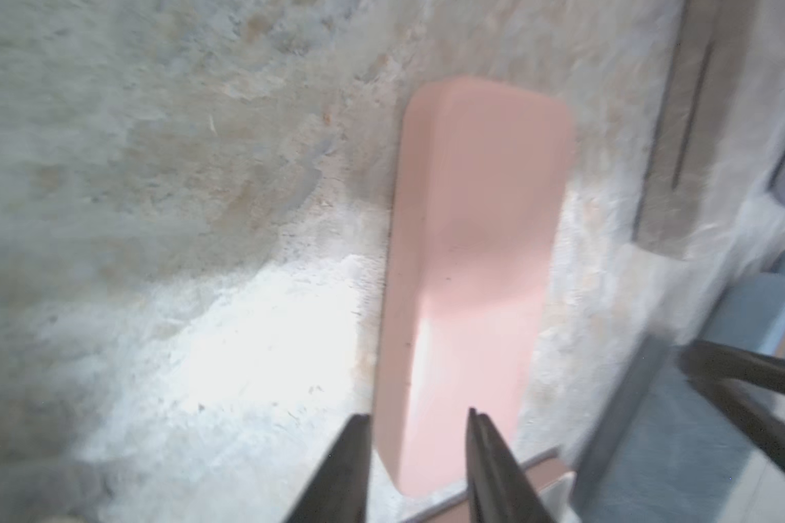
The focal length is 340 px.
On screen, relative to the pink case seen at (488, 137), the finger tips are lower.
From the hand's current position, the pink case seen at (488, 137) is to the right.
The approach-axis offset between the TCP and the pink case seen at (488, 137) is 2.2 in.
